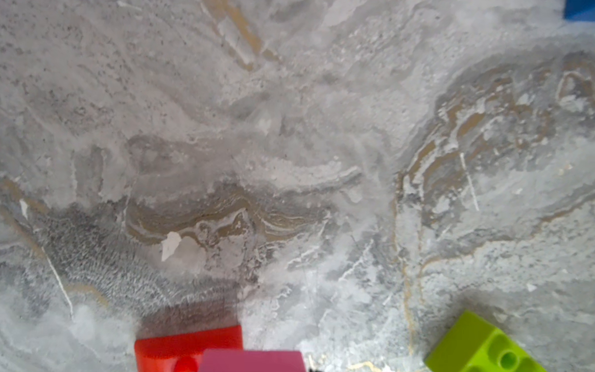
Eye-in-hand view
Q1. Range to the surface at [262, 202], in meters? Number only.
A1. 0.141

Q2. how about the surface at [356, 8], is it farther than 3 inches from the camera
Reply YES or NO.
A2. YES

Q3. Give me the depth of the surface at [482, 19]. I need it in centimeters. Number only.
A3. 15.5

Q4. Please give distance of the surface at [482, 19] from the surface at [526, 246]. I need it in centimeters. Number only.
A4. 9.7

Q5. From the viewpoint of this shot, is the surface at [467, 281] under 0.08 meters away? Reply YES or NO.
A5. NO

